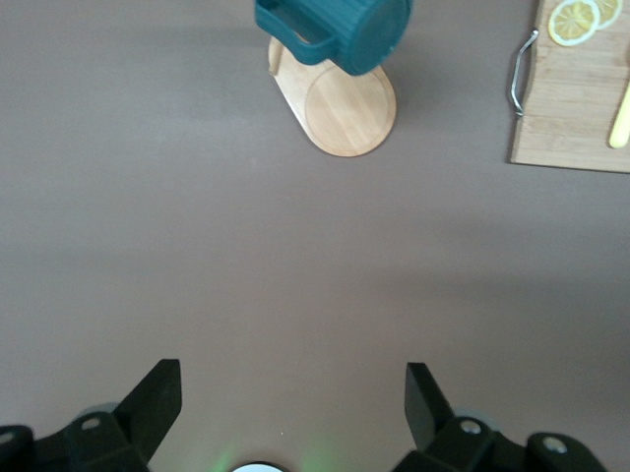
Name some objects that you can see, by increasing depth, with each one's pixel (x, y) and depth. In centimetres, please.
blue mug: [357, 35], 27.6 cm
lemon slice: [572, 23], 49.2 cm
wooden cutting board: [573, 97], 51.4 cm
round wooden coaster: [345, 115], 54.4 cm

